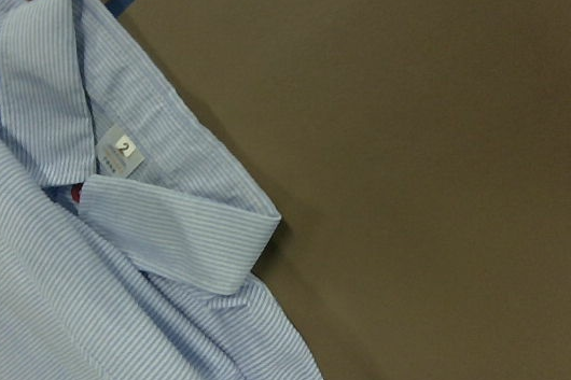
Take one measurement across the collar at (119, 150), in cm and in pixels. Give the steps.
Physical span: about 19.0 cm
Edges: (5, 18), (237, 288)
Span in the image = sqrt((237 - 5)^2 + (288 - 18)^2) = 356 px
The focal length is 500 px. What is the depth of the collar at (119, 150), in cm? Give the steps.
Distance from the camera = focal length * physical span / span in the image = 500 * 19.0 / 356 = 26.7 cm
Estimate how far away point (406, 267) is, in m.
0.236
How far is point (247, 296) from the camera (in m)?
0.250
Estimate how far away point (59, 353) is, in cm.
27.0
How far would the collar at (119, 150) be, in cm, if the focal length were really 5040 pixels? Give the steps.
Distance from the camera = focal length * physical span / span in the image = 5040 * 19.0 / 356 = 269.0 cm
